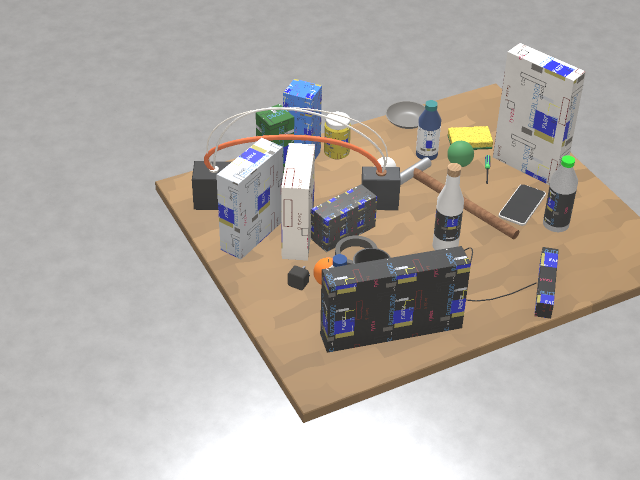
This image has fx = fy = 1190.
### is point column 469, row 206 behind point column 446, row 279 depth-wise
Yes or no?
yes

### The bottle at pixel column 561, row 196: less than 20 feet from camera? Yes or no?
yes

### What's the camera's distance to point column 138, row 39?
roughly 15.9 feet

